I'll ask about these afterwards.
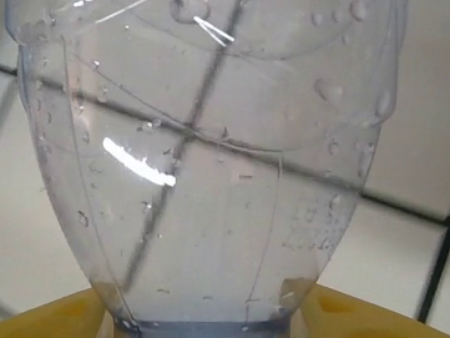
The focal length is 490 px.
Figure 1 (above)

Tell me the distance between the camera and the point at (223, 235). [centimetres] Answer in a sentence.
Relative to the camera, the point at (223, 235) sits at a depth of 6.1cm.

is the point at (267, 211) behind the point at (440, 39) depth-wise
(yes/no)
no

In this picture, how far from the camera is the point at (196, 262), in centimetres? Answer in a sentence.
From where the picture was taken, the point at (196, 262) is about 6.2cm away.

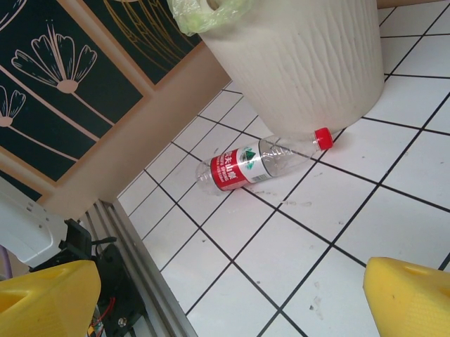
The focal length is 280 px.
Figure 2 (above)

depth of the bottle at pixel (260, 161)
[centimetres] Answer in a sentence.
The bottle at pixel (260, 161) appears at a camera distance of 42.3cm.

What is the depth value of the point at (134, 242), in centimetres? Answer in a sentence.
Relative to the camera, the point at (134, 242) sits at a depth of 55.0cm.

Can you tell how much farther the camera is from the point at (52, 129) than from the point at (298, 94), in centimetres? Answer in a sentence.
The additional distance from the camera to the point at (52, 129), beyond the point at (298, 94), is 24.6cm.

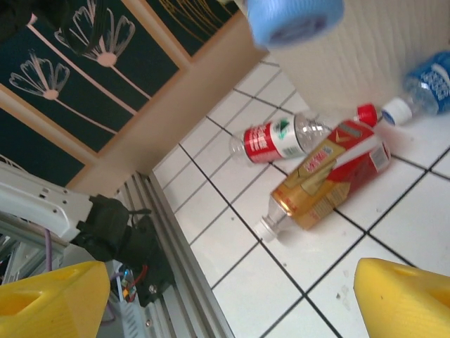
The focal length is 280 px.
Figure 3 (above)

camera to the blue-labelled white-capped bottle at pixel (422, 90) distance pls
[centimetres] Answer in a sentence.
Seen from the camera, the blue-labelled white-capped bottle at pixel (422, 90) lies at a depth of 32.1cm.

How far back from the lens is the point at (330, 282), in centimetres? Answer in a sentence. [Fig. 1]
Measured from the camera, the point at (330, 282) is 17.0cm away.

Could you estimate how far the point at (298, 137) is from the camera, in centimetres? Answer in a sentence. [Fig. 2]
The camera is separated from the point at (298, 137) by 43.2cm.

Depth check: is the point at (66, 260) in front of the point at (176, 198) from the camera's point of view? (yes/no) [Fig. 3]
no

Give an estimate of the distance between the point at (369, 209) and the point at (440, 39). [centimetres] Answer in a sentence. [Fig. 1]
The point at (369, 209) and the point at (440, 39) sit about 6.4cm from each other.

